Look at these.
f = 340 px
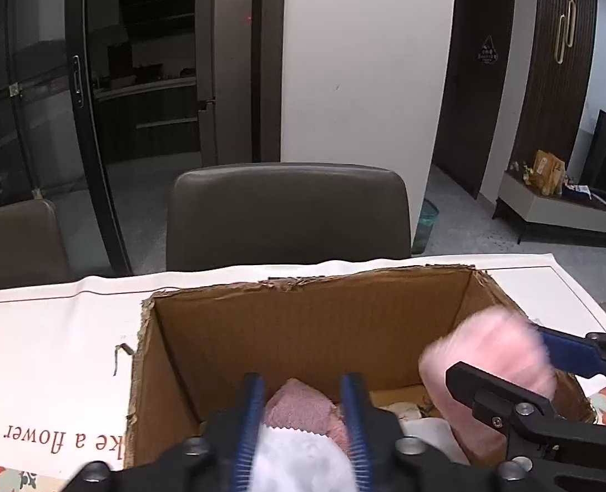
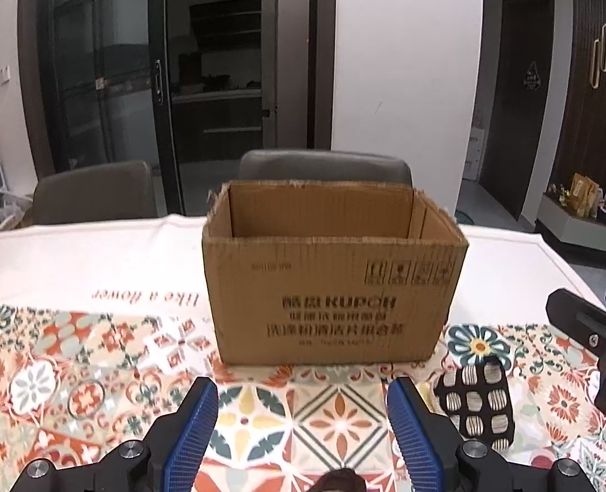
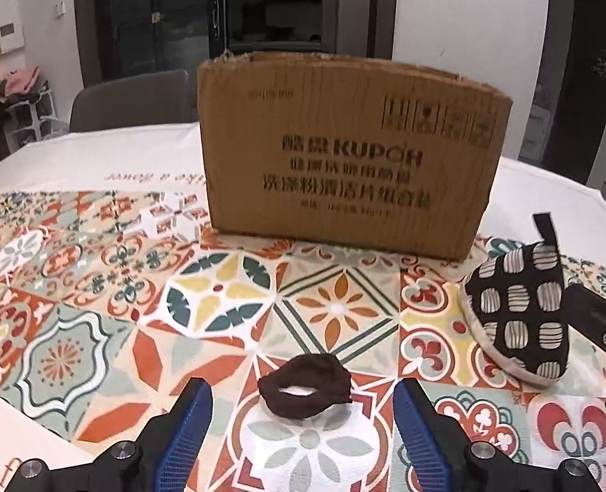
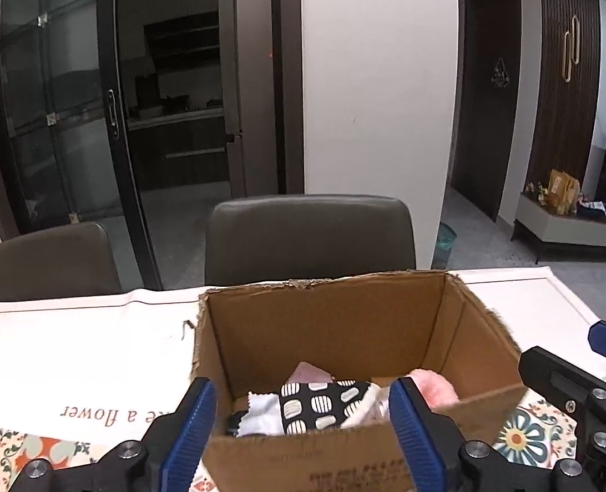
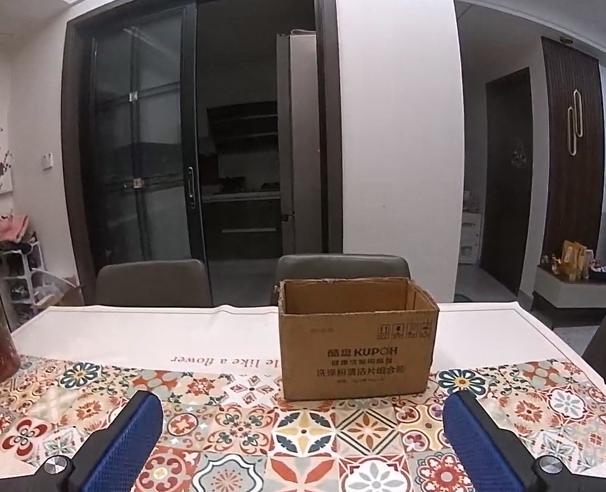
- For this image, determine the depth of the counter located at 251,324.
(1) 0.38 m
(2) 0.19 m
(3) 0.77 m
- 3
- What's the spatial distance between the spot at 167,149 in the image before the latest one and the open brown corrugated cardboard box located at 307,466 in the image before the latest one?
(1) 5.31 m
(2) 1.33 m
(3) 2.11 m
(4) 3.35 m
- 4
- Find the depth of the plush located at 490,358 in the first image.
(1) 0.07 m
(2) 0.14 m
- 2
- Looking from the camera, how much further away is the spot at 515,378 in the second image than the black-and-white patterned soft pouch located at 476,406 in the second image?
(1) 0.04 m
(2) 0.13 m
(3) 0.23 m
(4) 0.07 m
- 4
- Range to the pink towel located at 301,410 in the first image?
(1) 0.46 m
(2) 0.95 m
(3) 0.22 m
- 3
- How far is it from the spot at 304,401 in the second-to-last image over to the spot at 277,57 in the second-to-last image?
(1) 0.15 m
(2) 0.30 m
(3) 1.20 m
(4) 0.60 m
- 3
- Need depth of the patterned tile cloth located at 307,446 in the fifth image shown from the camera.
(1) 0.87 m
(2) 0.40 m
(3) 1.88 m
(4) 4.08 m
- 2
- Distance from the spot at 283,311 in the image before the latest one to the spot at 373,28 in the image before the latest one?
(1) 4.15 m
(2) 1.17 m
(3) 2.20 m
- 2
